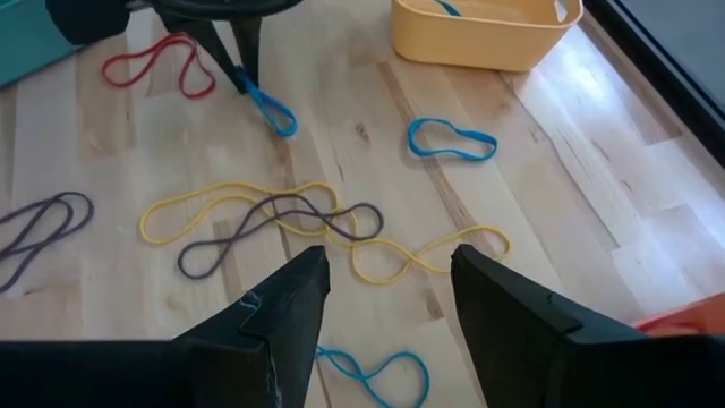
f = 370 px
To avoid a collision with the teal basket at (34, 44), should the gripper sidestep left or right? right
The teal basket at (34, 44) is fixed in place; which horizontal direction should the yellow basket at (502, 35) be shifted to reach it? left
